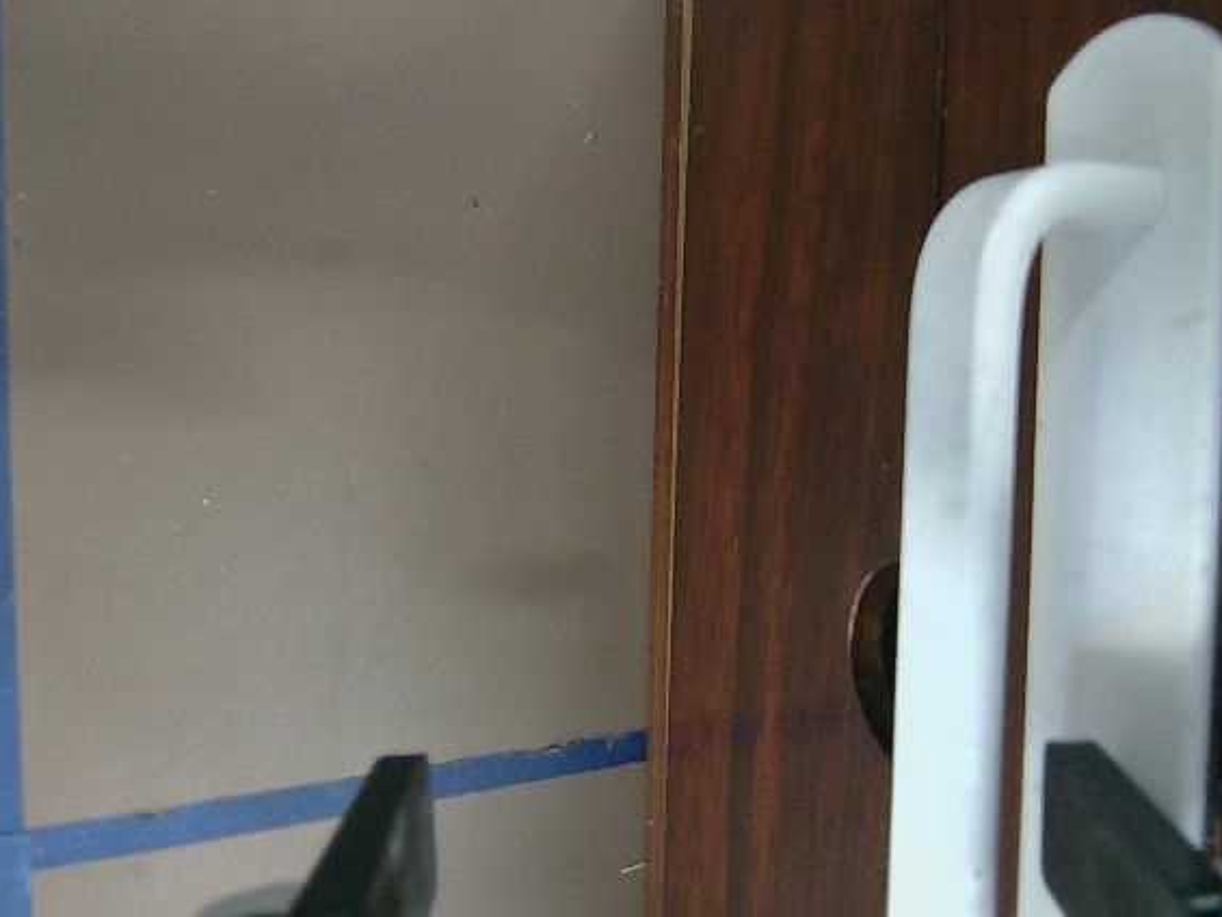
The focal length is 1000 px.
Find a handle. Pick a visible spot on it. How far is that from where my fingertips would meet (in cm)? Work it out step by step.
Where the fingertips would meet: at (733, 767), depth: about 16.0 cm
Handle: at (1125, 213), depth: about 13.1 cm
Forward = object depth - fingertip depth = 13.1 - 16.0 = -2.9 cm
Right of the fingertips: about 4.9 cm
Down from the fingertips: about -8.3 cm
Distance = sqrt(forward^2 + right^2 + down^2) = sqrt((-2.9)^2 + 4.9^2 + (-8.3)^2) = 10.1 cm
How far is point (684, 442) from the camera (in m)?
0.269
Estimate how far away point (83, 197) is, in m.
0.222
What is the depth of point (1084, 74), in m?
0.141
